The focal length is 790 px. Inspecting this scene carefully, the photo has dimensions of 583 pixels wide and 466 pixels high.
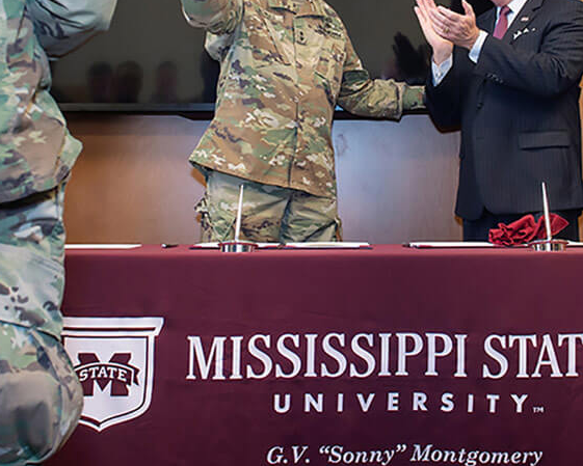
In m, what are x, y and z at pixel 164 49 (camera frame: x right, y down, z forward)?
(-0.50, -0.73, 3.14)

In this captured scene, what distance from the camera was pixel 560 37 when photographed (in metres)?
2.32

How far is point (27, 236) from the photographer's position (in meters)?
1.11

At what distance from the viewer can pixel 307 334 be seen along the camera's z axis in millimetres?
1518

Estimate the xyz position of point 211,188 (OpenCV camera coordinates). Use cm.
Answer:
(-25, -14, 252)

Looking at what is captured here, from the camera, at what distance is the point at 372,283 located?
1506 millimetres

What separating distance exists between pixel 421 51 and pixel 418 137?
0.38m

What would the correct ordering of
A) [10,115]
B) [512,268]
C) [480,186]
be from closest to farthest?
[10,115]
[512,268]
[480,186]

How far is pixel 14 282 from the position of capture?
1069mm

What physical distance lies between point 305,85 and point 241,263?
3.93 feet

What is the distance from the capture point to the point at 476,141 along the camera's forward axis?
2406mm

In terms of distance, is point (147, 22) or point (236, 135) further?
point (147, 22)

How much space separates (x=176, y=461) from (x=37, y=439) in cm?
49

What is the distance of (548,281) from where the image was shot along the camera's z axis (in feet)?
4.93

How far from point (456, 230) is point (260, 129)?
115cm

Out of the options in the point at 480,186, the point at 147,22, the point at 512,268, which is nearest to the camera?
the point at 512,268

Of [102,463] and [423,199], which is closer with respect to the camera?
[102,463]

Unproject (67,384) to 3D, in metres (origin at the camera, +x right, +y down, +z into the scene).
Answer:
(-0.30, 0.20, 1.13)

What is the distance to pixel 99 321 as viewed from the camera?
1.54 metres

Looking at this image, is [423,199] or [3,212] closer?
[3,212]

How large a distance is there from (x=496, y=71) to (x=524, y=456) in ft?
3.73

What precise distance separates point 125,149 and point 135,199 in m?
0.21

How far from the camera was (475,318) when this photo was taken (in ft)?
4.94
